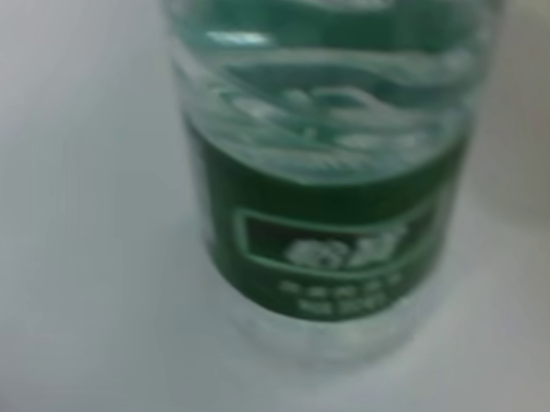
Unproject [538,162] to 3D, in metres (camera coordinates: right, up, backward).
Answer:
(0.074, 0.012, -0.265)

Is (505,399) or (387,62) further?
(505,399)

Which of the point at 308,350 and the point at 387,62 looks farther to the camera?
the point at 308,350

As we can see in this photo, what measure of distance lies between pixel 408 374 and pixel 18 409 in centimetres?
9.7

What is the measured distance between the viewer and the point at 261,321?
0.214 metres

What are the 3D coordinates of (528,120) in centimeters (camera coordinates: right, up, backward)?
(7.4, 2.5, -27.3)

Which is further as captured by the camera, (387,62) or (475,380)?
(475,380)

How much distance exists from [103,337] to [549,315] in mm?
114

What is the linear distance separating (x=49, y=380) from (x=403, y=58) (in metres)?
0.133

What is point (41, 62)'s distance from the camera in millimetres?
290

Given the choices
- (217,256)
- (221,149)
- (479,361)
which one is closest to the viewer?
(221,149)

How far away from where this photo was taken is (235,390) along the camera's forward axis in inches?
8.95

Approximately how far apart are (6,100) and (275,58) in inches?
6.39

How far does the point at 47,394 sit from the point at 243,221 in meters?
0.082

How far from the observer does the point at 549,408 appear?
22.4 cm

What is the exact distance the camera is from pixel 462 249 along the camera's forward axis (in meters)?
0.249

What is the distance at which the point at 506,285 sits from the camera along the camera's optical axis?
0.797 ft

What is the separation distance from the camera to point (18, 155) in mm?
270

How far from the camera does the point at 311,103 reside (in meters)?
0.148

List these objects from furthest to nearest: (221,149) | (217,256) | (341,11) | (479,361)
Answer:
(479,361)
(217,256)
(221,149)
(341,11)

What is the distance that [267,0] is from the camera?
0.137 meters

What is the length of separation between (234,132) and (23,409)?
0.107 metres

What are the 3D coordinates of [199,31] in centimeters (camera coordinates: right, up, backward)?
(-1.2, 2.8, -14.6)
